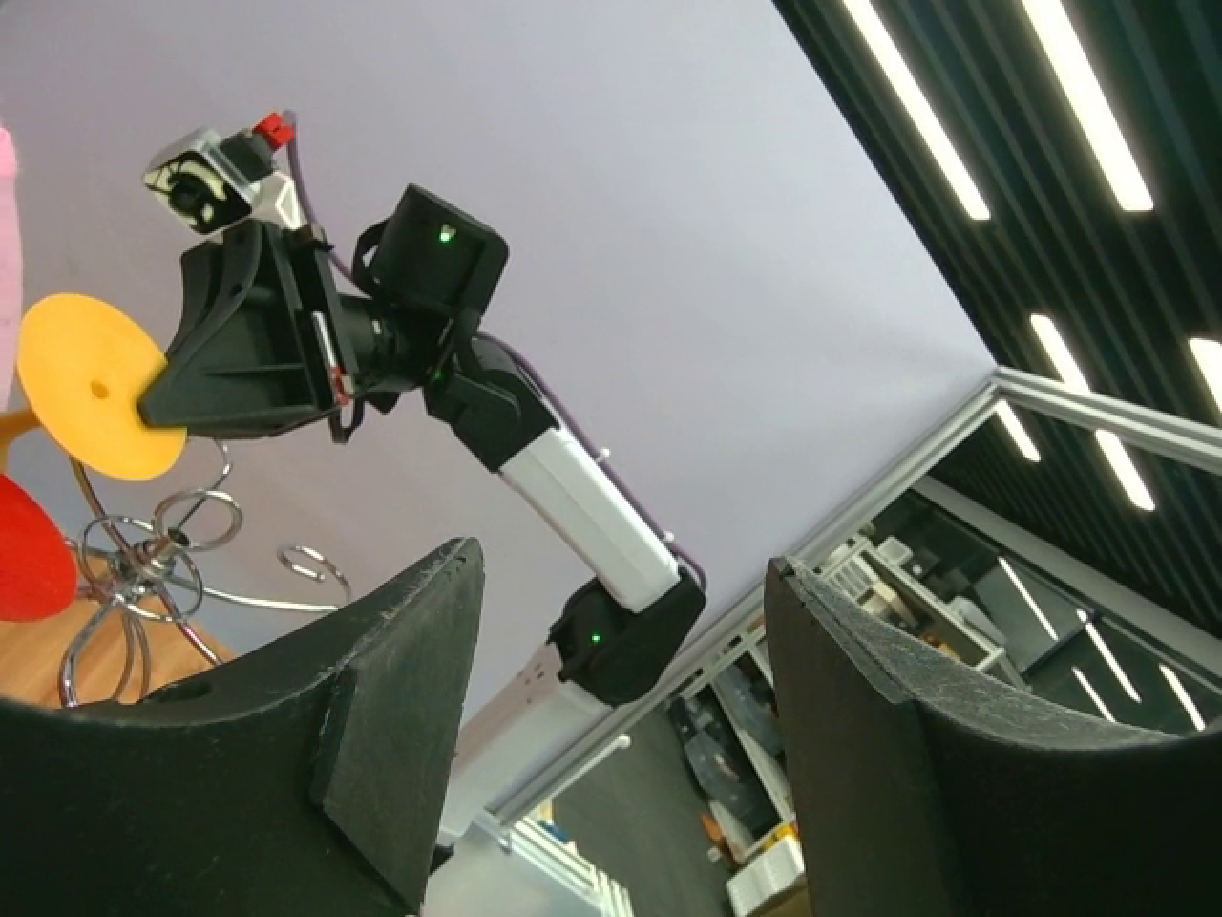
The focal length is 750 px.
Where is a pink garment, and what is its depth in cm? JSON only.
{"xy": [10, 239], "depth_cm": 18.4}
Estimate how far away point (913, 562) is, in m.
5.24
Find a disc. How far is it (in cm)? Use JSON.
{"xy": [86, 362], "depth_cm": 27.7}
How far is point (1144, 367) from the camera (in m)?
2.83
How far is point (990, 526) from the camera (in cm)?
510.0
